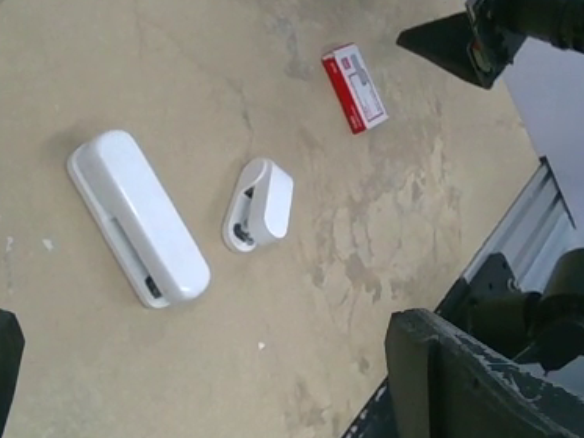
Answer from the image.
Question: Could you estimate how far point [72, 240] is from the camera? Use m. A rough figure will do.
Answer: About 0.37 m from the camera.

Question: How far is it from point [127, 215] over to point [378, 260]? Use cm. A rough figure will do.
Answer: It comes to 27 cm.

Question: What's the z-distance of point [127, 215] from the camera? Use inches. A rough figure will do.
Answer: It's 14 in away.

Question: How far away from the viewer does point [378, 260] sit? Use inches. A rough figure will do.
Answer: Depth: 23 in.

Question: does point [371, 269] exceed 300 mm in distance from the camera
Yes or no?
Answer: Yes.

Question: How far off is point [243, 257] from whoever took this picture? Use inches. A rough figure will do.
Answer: 18 in, roughly.

